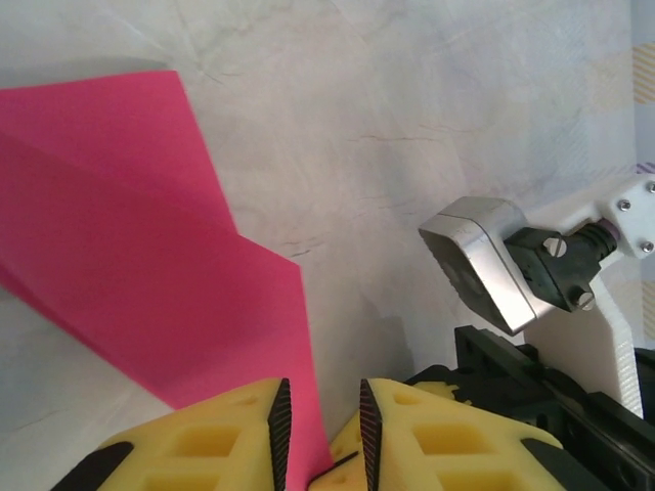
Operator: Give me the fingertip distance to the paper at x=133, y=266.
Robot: I'd put it at 2.5 in.
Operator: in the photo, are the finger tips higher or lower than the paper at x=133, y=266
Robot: In the photo, the finger tips appear lower than the paper at x=133, y=266.
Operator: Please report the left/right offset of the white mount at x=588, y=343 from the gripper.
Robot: 3.4 in right.
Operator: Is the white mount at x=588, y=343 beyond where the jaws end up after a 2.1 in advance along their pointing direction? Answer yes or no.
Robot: no
